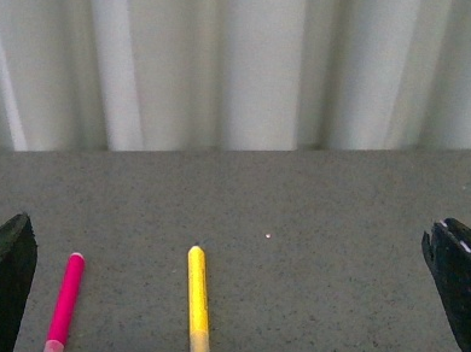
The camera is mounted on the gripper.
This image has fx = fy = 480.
> Because of the pink pen at (60, 317), which side of the frame is the safe lane, right or left?
Right
> Which side of the pink pen at (60, 317) is its near side to the gripper, left or right, as the camera sees it?
Right
